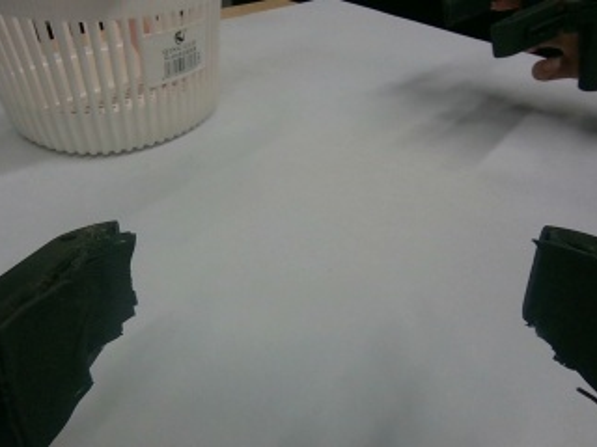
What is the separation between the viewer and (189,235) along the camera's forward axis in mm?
213

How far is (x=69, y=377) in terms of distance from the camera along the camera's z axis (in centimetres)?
6.8

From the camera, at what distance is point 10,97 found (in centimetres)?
23.7

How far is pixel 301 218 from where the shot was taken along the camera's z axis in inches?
9.20

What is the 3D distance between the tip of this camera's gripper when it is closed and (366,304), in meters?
0.09

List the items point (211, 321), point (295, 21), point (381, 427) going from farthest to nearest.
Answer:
point (295, 21) → point (211, 321) → point (381, 427)

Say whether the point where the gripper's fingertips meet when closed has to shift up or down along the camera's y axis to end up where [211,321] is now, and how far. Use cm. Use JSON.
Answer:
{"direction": "down", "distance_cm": 3.5}

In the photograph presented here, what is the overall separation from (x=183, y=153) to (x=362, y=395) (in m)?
0.19

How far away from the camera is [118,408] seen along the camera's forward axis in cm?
14.3

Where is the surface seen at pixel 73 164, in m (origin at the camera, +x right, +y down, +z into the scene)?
(-0.141, -0.037, 0.249)

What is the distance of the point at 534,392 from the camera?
168mm

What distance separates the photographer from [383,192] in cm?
26.2

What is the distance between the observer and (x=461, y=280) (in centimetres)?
21.1

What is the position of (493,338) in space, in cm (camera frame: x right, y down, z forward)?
(8.8, 5.2, 18.5)

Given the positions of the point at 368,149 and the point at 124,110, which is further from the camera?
the point at 368,149

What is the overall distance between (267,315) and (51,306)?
0.408ft

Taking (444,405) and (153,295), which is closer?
(444,405)

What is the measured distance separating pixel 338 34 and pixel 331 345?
44.9 centimetres

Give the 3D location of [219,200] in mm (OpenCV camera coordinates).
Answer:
(-47, -14, 238)

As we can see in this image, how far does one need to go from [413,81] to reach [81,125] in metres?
0.32

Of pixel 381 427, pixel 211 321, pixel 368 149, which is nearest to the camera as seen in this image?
pixel 381 427

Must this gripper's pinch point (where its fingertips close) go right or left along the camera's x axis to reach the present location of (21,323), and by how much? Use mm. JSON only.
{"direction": "left", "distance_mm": 46}

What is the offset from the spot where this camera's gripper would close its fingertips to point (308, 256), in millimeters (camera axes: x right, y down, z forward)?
(-1, 9, 98)

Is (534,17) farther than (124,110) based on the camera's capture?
Yes

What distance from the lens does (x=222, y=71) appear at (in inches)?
15.17

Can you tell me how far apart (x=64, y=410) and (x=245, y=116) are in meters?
0.28

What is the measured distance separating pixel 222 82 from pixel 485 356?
304mm
